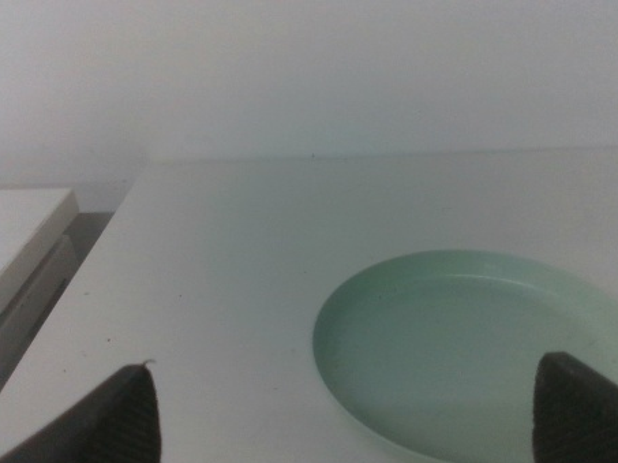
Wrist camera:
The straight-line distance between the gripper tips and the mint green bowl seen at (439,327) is 29 centimeters.
